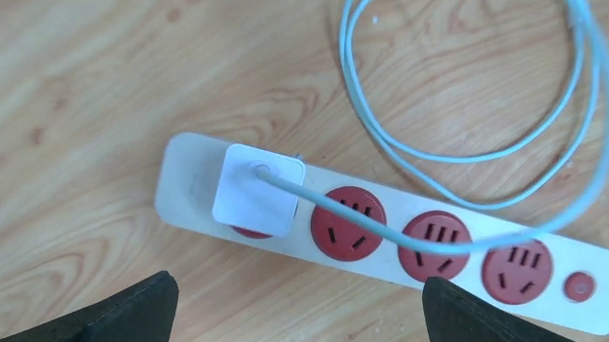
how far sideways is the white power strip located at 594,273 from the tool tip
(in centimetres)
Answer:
15.1 right
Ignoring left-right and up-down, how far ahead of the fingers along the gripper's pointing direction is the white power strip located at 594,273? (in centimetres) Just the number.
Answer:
4.1
